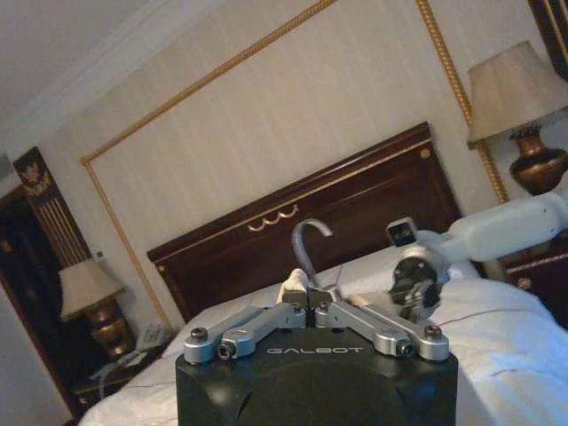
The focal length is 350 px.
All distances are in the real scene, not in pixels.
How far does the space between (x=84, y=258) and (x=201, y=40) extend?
188.1cm

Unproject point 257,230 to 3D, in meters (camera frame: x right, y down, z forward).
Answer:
(-0.168, 0.079, 2.171)

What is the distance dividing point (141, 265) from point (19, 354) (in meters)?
1.67

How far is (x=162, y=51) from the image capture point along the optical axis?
2.17 m

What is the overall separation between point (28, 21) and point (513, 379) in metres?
2.51

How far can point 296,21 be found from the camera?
188.2 cm

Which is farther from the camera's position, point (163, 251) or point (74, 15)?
point (163, 251)

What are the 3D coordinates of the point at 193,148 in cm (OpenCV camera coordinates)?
(-59.1, -44.2, 224.6)

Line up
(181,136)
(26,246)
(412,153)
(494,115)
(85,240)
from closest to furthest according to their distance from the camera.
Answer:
(494,115) → (412,153) → (181,136) → (85,240) → (26,246)

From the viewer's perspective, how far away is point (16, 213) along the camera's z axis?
3047 millimetres

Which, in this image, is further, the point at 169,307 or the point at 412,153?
the point at 169,307

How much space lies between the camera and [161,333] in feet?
7.86

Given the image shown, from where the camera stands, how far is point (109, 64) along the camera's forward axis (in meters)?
2.28

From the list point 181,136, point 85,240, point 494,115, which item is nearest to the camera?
point 494,115

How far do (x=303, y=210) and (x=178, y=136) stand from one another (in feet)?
3.12

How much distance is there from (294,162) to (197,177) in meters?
0.66

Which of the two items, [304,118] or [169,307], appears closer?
[304,118]

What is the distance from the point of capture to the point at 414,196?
185.5 cm

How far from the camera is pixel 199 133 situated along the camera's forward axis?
2211 millimetres

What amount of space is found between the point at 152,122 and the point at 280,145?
904 mm

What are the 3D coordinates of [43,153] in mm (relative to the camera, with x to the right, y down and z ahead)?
(-1843, -493, 2654)

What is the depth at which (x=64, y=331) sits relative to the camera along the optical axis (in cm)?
327.4

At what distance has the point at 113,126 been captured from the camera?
240.2 cm
